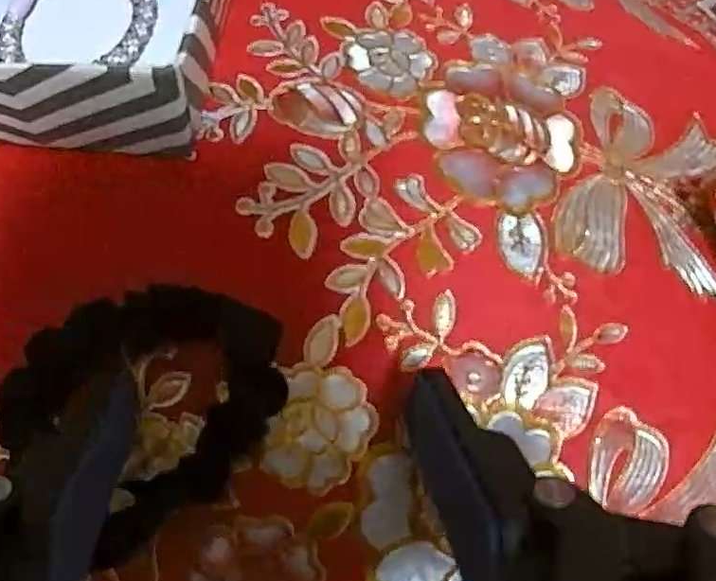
[request] The point at (212, 79) nearer to the lens than the point at (318, 401)? Answer yes or no.
[reply] no
[request] Given the point at (81, 484) and the point at (144, 403), return the one farther from the camera.
[reply] point at (144, 403)
[request] how far apart the point at (81, 484) and the point at (186, 462)
Measure in centimeters.
[reply] 3.8
